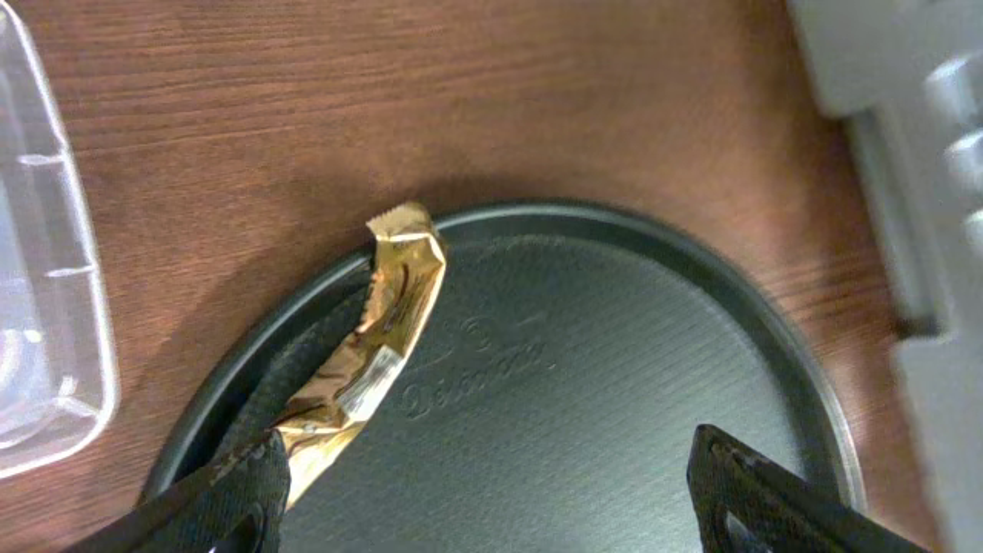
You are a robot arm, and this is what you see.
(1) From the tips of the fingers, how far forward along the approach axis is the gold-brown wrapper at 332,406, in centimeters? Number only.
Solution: 8.5
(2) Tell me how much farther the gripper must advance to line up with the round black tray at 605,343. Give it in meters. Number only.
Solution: 0.150
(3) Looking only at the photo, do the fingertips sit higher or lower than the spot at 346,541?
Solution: higher
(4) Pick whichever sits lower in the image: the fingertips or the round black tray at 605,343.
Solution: the fingertips
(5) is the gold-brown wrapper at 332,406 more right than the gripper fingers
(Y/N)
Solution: N
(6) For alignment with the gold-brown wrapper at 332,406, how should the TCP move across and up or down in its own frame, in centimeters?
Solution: left 6.2, down 6.1
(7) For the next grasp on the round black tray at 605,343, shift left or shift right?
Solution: right
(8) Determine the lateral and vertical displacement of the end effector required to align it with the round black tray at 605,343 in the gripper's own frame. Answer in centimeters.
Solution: right 6.1, down 7.4
